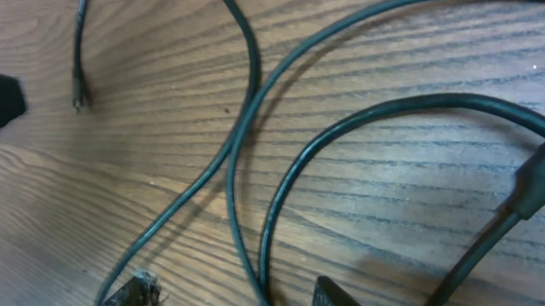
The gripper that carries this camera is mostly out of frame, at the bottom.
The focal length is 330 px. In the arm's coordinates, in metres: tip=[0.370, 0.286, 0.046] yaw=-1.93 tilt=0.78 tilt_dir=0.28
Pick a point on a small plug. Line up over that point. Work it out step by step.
Small plug: pixel (542, 188)
Spot straight below the gripper: (304, 272)
Gap right in the image ≈ 0.078 m
Gap up in the image ≈ 0.029 m
Image right, in the arm's axes = (cos(yaw), sin(yaw)) = (cos(-1.93), sin(-1.93)) = (-0.352, -0.936)
Image up, in the arm's axes = (-sin(yaw), cos(yaw)) = (0.936, -0.352)
Move = gap right × image right + gap up × image up = 0.078 × (-0.352, -0.936) + 0.029 × (0.936, -0.352) = (0.000, -0.083) m
Target = tip + move = (0.370, 0.286) + (0.000, -0.083) = (0.370, 0.203) m
Length of the move = √(0.000² + (-0.083)²) = 0.083 m
Already lined up (within 0.02 m)? 0.083 ≥ 0.02, so no
